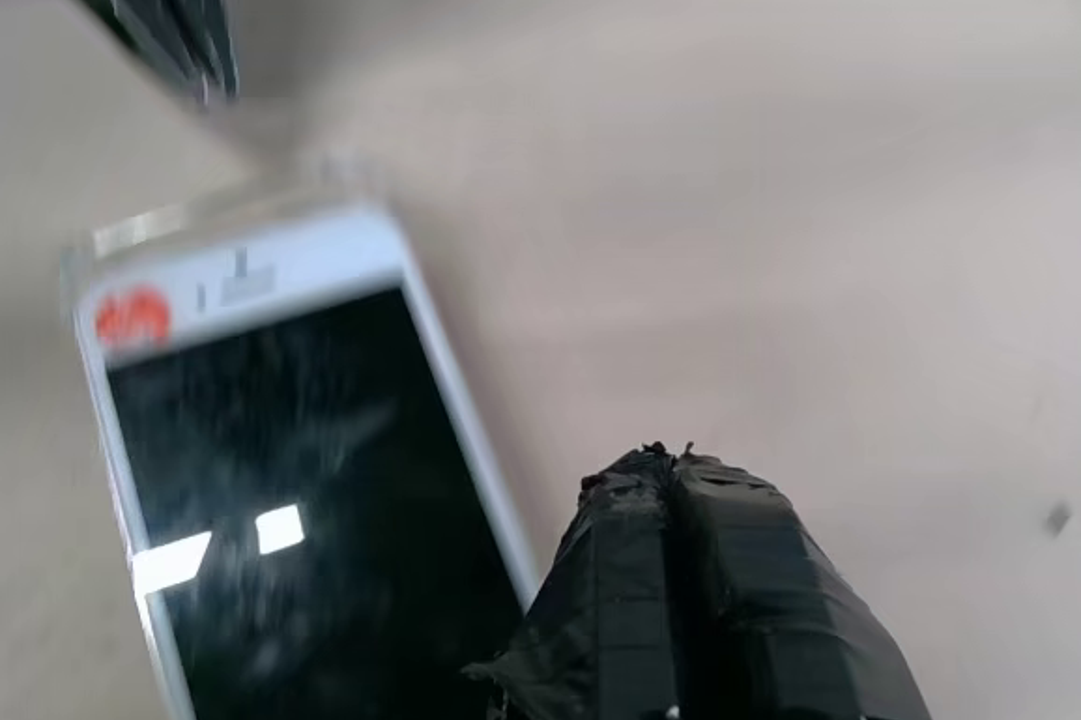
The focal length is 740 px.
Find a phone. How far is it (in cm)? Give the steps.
Pixel: (330, 556)
Opposite edges: (138, 610), (512, 510)
Size in the image = √((512 - 138)² + (610 - 510)²) = 387 px
Actual size ≈ 6.2 cm
Depth = focal length · actual size / size in the image = 740 · 6.2 / 387 = 11.9 cm
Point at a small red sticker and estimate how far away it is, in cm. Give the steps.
Pixel: (135, 315)
Opposite edges: (95, 320), (168, 313)
Size in the image = √((168 - 95)² + (320 - 313)²) = 73 px
Actual size ≈ 1.3 cm
Depth = focal length · actual size / size in the image = 740 · 1.3 / 73 = 13.2 cm
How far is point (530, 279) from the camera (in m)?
0.144
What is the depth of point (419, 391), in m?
0.135
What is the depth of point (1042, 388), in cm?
15.2
